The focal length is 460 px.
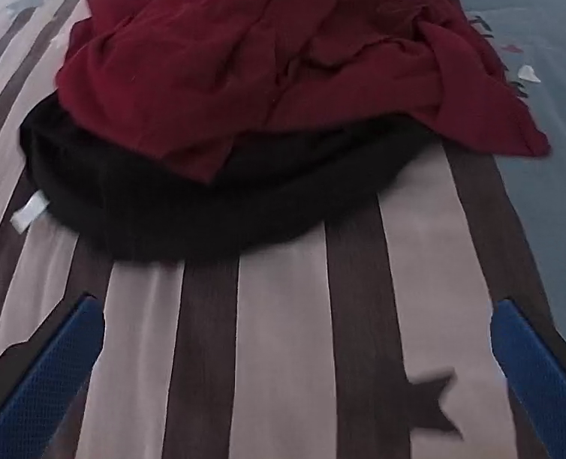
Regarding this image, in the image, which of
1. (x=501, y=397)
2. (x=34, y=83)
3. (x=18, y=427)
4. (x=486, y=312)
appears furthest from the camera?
(x=34, y=83)

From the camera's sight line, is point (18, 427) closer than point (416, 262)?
Yes

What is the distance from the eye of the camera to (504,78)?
0.382 m

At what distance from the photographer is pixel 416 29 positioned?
401mm

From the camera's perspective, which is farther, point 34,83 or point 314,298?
point 34,83

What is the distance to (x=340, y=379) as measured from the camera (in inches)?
10.55

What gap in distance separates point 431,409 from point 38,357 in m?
0.223

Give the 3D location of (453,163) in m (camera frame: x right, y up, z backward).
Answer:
(0.134, 0.050, -0.348)

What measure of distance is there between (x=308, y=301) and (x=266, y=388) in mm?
64

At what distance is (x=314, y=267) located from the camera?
0.314 metres

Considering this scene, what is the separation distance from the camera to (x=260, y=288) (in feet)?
1.022

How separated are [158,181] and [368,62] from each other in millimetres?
192

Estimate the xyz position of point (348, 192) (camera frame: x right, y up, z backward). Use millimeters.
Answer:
(46, 26, -324)

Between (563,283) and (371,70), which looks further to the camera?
(371,70)

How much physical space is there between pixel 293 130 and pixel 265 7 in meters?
0.156

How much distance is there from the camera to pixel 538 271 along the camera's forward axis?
0.927ft

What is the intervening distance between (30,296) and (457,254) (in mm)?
322

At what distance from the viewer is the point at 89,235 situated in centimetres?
33.8

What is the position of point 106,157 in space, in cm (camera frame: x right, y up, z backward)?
(-14.0, 5.4, -34.7)

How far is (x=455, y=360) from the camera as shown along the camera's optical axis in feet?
0.858

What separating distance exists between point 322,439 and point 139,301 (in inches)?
6.20

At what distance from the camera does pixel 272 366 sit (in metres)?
0.279

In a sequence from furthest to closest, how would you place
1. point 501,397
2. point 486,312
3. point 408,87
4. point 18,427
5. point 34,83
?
point 34,83, point 408,87, point 486,312, point 501,397, point 18,427
